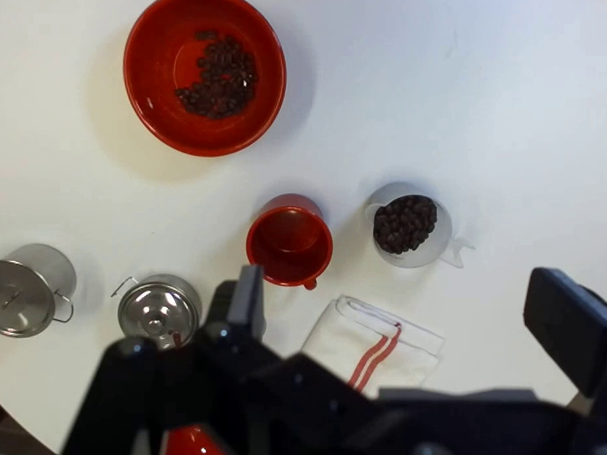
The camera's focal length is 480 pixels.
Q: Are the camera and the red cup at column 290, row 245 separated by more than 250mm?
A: yes
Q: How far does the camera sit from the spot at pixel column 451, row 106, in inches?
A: 21in
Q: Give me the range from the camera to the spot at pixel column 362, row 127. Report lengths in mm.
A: 546mm
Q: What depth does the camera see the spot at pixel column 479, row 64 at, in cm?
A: 52cm
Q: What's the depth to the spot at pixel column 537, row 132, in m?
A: 0.54m
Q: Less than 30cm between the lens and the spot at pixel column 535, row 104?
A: no
